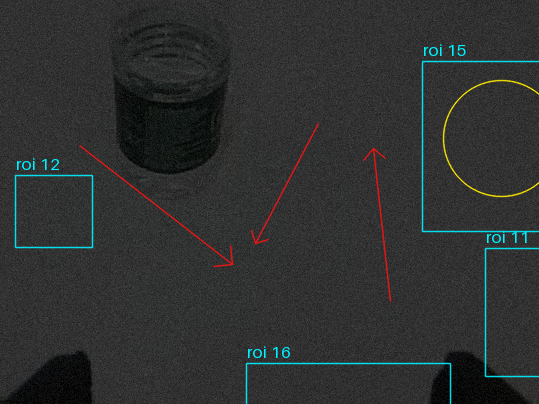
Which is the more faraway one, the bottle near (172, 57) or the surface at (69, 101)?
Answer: the surface at (69, 101)
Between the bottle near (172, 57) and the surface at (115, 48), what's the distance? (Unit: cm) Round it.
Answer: 3 cm
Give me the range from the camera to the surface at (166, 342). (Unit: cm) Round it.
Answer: 38 cm
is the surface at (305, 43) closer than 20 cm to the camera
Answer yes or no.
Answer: no
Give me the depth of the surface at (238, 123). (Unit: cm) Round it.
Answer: 48 cm
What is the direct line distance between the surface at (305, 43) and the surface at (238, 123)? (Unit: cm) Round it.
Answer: 10 cm
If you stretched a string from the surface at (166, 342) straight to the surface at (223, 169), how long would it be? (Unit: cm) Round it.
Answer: 12 cm
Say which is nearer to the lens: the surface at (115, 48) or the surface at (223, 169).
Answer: the surface at (115, 48)
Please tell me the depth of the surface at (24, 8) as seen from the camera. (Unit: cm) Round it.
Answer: 52 cm
